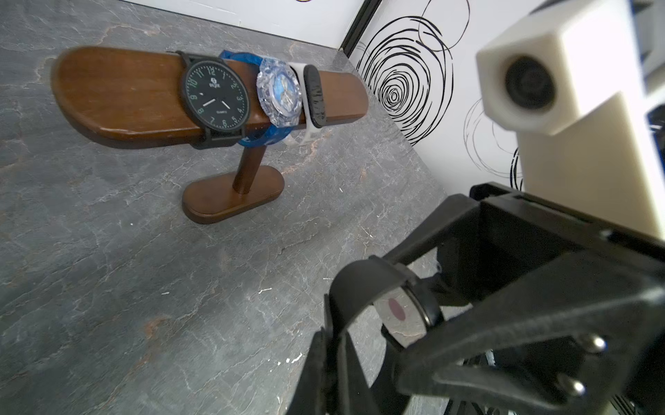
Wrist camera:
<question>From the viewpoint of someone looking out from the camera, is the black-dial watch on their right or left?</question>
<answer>left</answer>
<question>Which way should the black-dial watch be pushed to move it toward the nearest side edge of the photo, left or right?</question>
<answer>left</answer>
